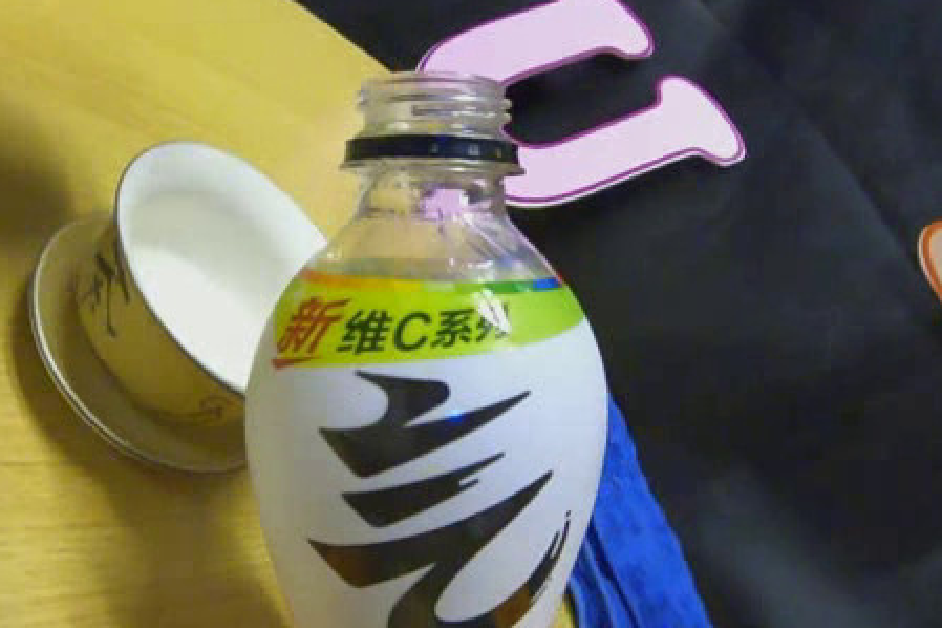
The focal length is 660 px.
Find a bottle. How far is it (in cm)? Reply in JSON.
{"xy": [422, 402], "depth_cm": 8.7}
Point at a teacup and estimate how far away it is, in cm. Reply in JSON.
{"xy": [208, 234], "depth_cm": 19.7}
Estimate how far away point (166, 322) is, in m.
0.132
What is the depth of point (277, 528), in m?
0.098
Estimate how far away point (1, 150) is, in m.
0.198
